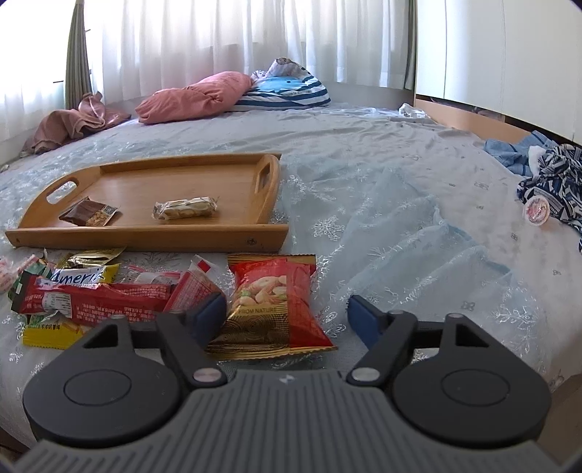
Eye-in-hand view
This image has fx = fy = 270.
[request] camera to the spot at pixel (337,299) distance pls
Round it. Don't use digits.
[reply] Eighteen centimetres
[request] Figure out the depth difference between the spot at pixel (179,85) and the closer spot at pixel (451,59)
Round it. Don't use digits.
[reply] Fifty-five centimetres
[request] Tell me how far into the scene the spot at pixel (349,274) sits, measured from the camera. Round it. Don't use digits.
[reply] Twenty centimetres
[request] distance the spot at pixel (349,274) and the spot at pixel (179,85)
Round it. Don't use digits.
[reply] One hundred seventy-seven centimetres
